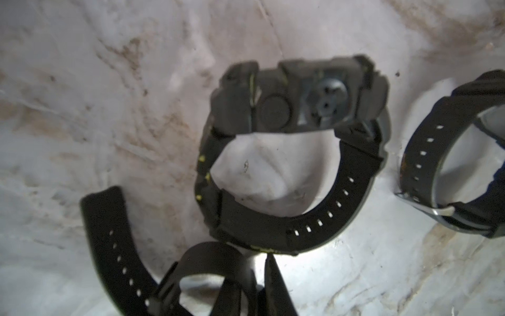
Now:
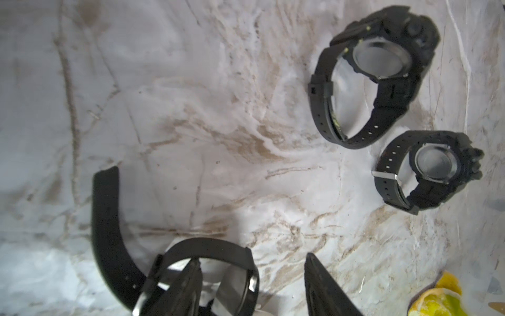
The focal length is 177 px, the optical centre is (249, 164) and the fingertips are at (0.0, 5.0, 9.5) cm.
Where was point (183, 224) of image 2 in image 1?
out of view
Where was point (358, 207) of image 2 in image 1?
[394, 248]
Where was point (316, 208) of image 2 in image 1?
[323, 292]
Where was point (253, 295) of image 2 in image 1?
out of view
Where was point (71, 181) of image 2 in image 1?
out of view
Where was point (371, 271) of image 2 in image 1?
[464, 295]
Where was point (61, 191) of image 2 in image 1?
out of view
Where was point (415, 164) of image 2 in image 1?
[487, 128]
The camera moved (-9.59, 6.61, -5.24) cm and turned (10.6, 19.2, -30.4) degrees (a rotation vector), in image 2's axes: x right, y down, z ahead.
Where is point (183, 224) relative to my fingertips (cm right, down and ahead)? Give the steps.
Same point in image 1: out of view, so can't triangulate
Depth by eye: about 10.9 cm
Right of the camera: about -4.1 cm
Down from the camera: about 3.5 cm
From the fingertips = (right, down, depth) - fingertips = (-4.1, 3.5, 10.9) - (0.0, 5.0, 9.5) = (-4.1, -1.5, 1.4) cm
Between the fingers? no
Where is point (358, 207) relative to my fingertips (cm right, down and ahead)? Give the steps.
Same point in image 1: (394, 248)
Lens distortion: small
Corrected for the turn = (394, 248) rotated by (-10.6, -19.2, 30.4) degrees = (264, 323)
Parallax in y = 323 - 207 = 116 px
Pixels from centre = 323 - 164 = 159 px
Depth = (focal length * move down - pixels from centre * move ahead) / parallax = (177 * 6.61 - 159 * (-5.24)) / 116 = (1169.97 - (-833.16)) / 116 = 2003.13 / 116 = 17.3 cm
Right of the camera: about 10.7 cm
Down from the camera: about 3.9 cm
From the fingertips = (right, down, depth) - fingertips = (10.7, 3.9, 17.3) - (0.0, 5.0, 9.5) = (10.7, -1.1, 7.8) cm
Between the fingers? no
